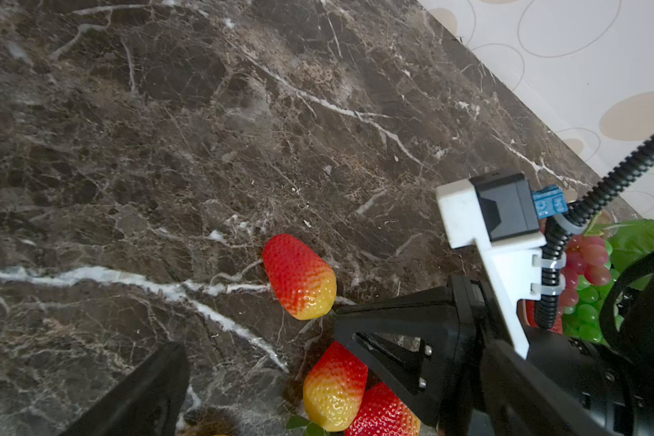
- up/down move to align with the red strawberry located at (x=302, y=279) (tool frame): 5 centimeters down
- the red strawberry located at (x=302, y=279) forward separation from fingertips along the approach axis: 9 centimeters
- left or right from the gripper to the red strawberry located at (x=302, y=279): left
